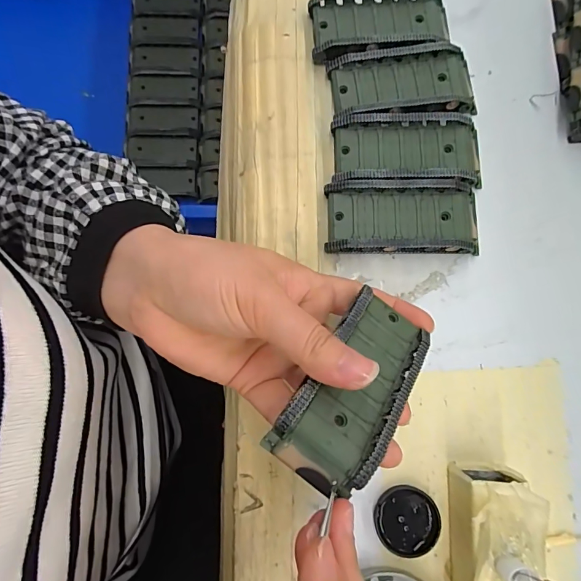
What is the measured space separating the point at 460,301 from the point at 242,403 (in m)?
0.151

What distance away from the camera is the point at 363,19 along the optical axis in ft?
0.899

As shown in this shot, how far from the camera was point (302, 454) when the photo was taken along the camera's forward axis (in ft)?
0.538

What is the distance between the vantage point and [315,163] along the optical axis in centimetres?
26.3

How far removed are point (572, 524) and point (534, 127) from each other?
250mm

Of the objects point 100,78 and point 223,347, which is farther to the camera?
point 100,78

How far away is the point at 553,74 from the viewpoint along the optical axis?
277 millimetres

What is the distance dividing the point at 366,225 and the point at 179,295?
13.1 cm

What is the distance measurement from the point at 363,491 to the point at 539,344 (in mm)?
140

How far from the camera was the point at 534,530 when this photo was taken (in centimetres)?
19.7

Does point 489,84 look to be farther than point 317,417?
Yes

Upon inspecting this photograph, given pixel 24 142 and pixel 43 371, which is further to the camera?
pixel 24 142

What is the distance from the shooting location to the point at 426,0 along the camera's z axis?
0.276 meters

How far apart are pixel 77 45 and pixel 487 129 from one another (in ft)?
2.109

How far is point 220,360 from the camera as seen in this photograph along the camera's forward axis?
0.189 m

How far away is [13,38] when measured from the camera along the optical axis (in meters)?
0.592

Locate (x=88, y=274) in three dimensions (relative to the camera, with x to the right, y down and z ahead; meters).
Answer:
(-0.107, -0.009, 0.211)

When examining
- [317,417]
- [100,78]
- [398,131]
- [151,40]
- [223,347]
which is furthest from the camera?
[100,78]

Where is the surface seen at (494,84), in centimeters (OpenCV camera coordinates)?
(14.3, -14.5, 28.0)

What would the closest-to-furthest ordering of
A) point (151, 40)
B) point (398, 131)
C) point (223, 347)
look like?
1. point (223, 347)
2. point (398, 131)
3. point (151, 40)

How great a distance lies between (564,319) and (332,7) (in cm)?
25.9

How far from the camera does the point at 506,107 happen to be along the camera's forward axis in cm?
27.6

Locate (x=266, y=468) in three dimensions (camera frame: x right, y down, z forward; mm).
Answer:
(-14, 105, 234)
